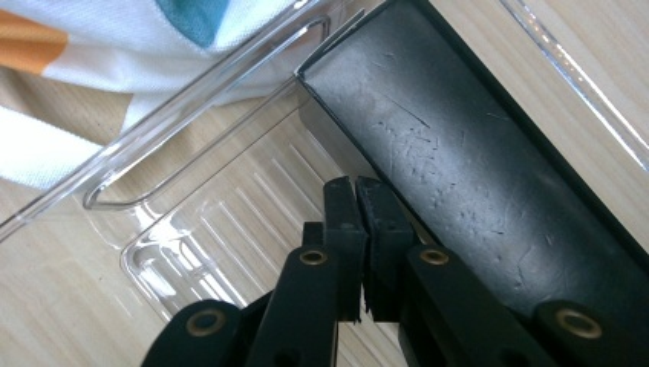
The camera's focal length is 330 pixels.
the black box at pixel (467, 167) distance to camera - 10.5cm
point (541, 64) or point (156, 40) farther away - Point (541, 64)
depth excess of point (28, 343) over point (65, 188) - 2.1cm
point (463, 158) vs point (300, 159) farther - Point (300, 159)
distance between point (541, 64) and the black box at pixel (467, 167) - 10.8cm
